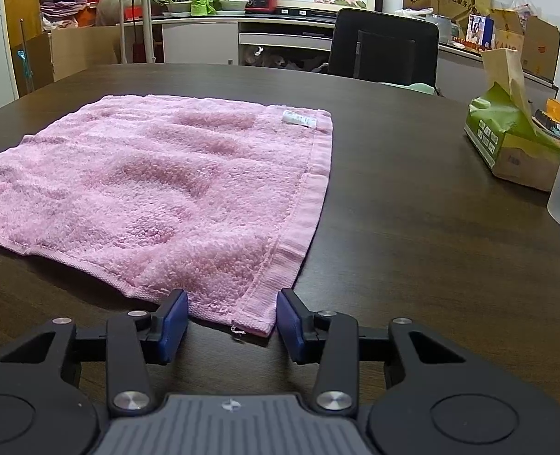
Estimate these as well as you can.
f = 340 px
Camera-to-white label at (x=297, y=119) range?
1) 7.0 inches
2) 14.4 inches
2) 14.4 inches
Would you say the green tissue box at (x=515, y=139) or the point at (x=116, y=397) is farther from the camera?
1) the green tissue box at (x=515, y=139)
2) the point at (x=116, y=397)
1) the green tissue box at (x=515, y=139)
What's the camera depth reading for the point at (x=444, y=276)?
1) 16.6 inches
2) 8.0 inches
2) 8.0 inches
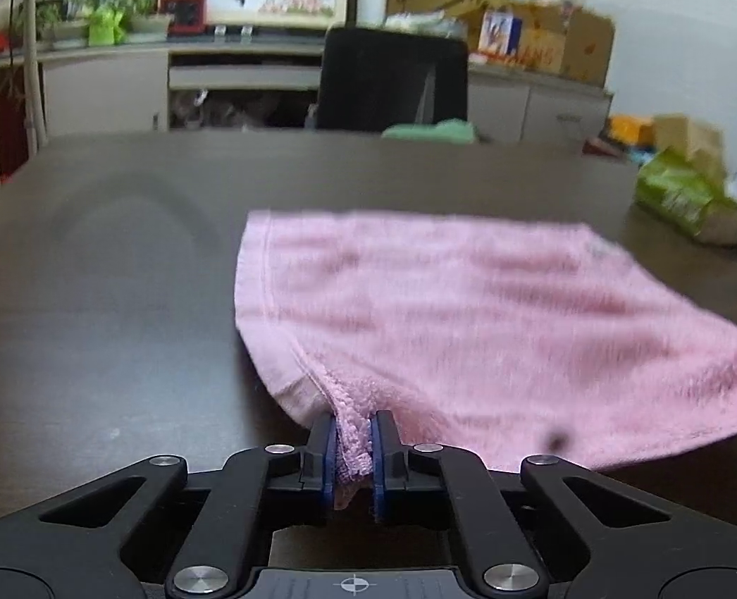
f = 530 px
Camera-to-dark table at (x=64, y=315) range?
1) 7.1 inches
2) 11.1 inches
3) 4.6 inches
2) 11.1 inches
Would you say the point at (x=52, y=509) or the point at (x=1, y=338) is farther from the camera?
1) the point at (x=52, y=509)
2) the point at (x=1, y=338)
2) the point at (x=1, y=338)
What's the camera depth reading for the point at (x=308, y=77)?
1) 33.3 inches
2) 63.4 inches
2) 63.4 inches
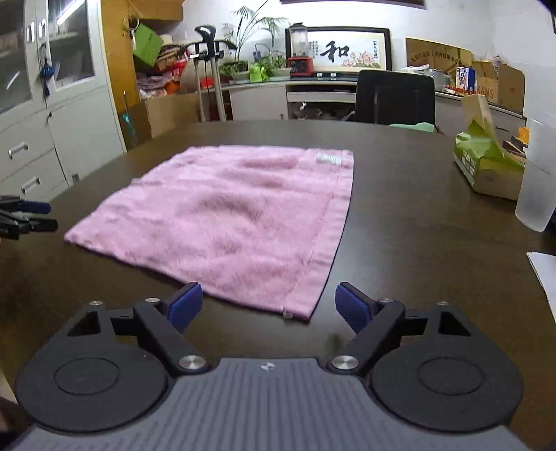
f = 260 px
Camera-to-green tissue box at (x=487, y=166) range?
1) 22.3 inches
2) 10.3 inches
2) 10.3 inches
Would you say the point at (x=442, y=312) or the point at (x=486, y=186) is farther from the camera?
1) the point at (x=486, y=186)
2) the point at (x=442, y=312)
1) the point at (x=486, y=186)
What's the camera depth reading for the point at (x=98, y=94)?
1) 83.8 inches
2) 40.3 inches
2) 40.3 inches
